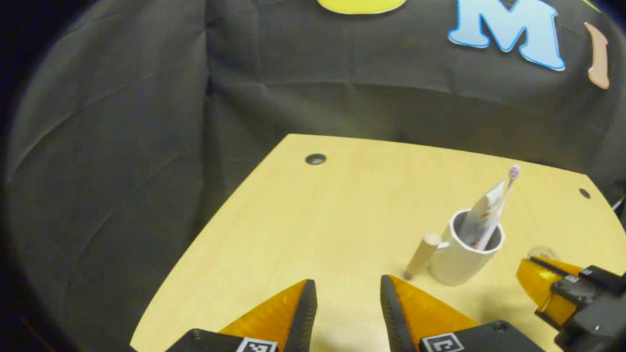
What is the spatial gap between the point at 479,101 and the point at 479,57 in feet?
0.501

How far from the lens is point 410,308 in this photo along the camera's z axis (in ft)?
0.288

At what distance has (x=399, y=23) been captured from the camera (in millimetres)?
466

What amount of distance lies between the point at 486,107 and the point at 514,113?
4.12 inches

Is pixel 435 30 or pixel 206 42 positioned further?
pixel 206 42

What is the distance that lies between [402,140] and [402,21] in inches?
16.99

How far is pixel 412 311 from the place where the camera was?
0.084m

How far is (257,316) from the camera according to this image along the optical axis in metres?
0.089

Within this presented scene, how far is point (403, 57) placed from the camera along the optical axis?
0.528 m

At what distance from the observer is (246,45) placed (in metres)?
0.670

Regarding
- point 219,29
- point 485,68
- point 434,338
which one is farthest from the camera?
point 219,29

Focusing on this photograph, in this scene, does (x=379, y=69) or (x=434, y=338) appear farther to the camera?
(x=379, y=69)

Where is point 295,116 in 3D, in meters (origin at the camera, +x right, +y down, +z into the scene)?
(-0.066, -0.242, 0.784)

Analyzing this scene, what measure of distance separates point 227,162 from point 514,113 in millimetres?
1164

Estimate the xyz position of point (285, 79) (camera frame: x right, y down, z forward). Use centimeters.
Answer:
(-10.2, -37.5, 71.1)

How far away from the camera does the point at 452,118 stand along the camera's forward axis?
57.1cm

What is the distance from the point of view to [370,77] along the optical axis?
0.607 metres

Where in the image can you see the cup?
(460,259)
